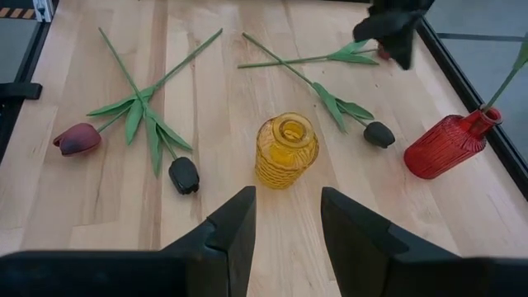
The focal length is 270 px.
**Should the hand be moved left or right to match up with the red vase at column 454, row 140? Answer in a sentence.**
To bring the tool in line with the red vase at column 454, row 140, nudge it right.

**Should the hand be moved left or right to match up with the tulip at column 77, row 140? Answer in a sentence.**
To bring the tool in line with the tulip at column 77, row 140, nudge it left.

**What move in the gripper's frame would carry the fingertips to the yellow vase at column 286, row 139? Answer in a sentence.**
In the gripper's frame, the offset from the fingertips to the yellow vase at column 286, row 139 is 0.011 metres right, 0.033 metres down and 0.174 metres forward.

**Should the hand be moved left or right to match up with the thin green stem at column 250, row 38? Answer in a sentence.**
To bring the tool in line with the thin green stem at column 250, row 38, nudge it left.

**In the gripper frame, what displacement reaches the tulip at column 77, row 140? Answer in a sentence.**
The hand-frame displacement from the fingertips to the tulip at column 77, row 140 is 0.234 metres left, 0.045 metres down and 0.202 metres forward.

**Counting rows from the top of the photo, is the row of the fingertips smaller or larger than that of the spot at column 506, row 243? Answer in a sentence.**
The row number is smaller for the fingertips.

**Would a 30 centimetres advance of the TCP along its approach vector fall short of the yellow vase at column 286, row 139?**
no

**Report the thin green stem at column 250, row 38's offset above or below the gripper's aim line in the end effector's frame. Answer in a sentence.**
The gripper's vertical error to the thin green stem at column 250, row 38, expressed in its own frame, is 0.076 metres up.

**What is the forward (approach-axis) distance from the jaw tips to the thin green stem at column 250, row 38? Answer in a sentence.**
Depth-wise, along the approach, the thin green stem at column 250, row 38 lies in front of the fingers by 0.441 metres.

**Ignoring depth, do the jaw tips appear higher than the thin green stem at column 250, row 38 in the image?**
No.

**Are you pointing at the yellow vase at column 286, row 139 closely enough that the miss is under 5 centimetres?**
yes

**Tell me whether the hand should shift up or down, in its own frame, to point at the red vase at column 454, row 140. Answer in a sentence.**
In the end effector's frame, pointing straight at the red vase at column 454, row 140 requires the gripper to move down.

